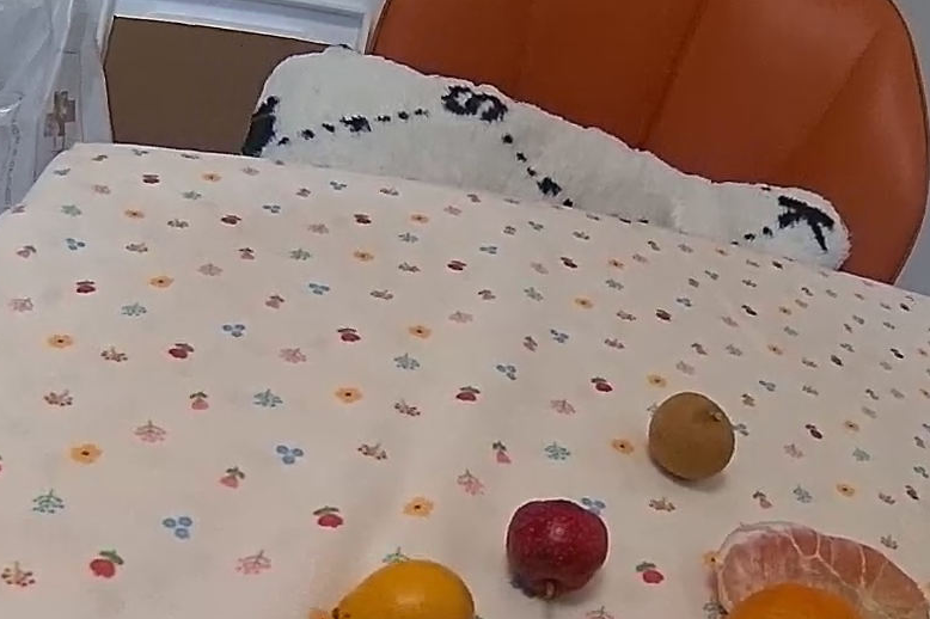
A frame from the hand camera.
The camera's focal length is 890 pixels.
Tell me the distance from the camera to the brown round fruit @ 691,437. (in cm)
26.3 cm
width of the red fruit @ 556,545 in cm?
2.5 cm
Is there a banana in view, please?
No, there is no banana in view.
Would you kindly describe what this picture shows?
Several pieces of fruit rest on a table with a flower-and-fruit patterned cloth, with an orange chair and a fluffy white cushion with black markings behind it.
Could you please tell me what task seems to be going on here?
Possibly picking up or sorting fruit
